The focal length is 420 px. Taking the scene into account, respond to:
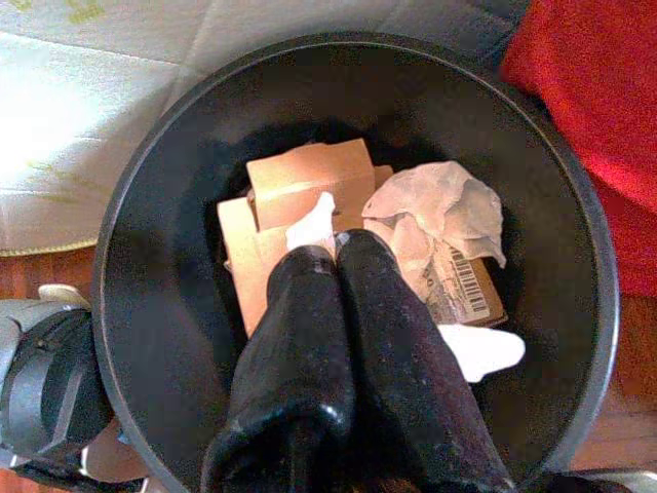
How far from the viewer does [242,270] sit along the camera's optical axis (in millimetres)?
332

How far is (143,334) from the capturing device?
0.902ft

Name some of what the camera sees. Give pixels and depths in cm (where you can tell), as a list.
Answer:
- black bin (165,205): 30.6 cm
- white paper scrap (312,225)

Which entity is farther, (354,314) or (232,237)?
(232,237)

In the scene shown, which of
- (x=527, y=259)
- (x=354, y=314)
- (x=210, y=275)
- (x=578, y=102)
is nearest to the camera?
(x=354, y=314)

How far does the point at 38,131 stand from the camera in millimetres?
312

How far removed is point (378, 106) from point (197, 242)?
0.602 feet

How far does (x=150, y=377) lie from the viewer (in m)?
0.26

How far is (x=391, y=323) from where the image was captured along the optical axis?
6.1cm

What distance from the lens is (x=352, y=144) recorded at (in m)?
0.33

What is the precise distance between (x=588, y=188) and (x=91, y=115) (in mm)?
333

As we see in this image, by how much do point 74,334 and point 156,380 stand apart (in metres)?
0.06

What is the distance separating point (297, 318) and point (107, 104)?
29.9 cm

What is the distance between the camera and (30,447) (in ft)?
0.70

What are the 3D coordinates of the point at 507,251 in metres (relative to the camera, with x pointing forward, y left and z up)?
(0.300, -0.135, -0.005)

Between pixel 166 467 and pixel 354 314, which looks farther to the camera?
pixel 166 467

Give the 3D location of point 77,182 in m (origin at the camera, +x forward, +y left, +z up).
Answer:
(0.395, 0.237, 0.059)

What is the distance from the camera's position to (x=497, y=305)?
0.967 ft
